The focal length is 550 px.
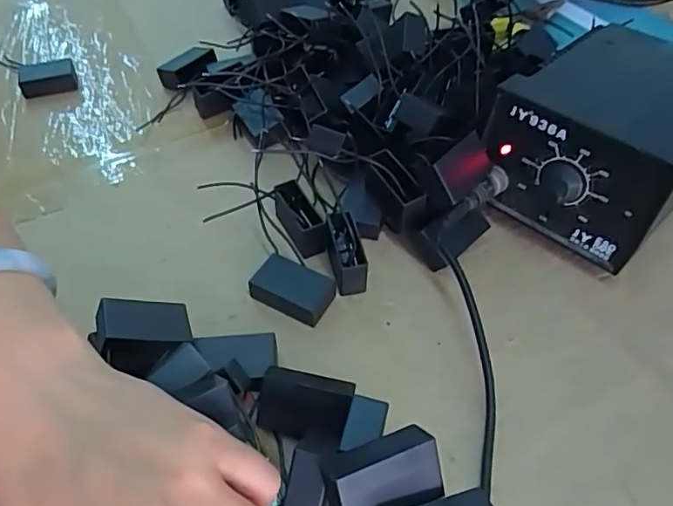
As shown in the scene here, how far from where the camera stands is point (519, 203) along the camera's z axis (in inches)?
14.93

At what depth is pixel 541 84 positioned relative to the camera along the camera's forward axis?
0.350 metres

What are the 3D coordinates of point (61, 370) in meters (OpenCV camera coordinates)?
(-0.106, 0.045, 0.202)

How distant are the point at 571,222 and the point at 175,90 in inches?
13.63

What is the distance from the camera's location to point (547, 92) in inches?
13.51

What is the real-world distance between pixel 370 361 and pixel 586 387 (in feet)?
0.401

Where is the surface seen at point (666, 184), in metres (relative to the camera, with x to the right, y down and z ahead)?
(0.175, -0.035, 0.310)

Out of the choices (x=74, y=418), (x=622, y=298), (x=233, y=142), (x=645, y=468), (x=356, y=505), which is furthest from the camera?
(x=233, y=142)

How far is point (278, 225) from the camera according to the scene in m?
0.368

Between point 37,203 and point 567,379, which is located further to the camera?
point 37,203

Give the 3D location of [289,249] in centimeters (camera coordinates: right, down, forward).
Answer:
(-3.2, -0.1, 36.9)

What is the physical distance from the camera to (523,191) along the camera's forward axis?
0.372 metres

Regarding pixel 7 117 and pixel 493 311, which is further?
pixel 7 117

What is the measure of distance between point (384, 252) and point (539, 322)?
4.21 inches

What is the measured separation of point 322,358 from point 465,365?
83mm

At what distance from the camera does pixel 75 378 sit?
0.664ft

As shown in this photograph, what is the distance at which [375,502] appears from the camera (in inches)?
8.75

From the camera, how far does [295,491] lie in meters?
0.231

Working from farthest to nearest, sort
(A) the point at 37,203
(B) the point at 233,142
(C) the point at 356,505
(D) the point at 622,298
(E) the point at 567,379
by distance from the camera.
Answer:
(B) the point at 233,142, (A) the point at 37,203, (D) the point at 622,298, (E) the point at 567,379, (C) the point at 356,505

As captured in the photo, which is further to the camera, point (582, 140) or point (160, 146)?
point (160, 146)

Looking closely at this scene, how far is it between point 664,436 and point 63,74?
1.732ft

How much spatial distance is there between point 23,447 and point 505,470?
0.746 ft

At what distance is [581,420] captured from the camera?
1.003 feet
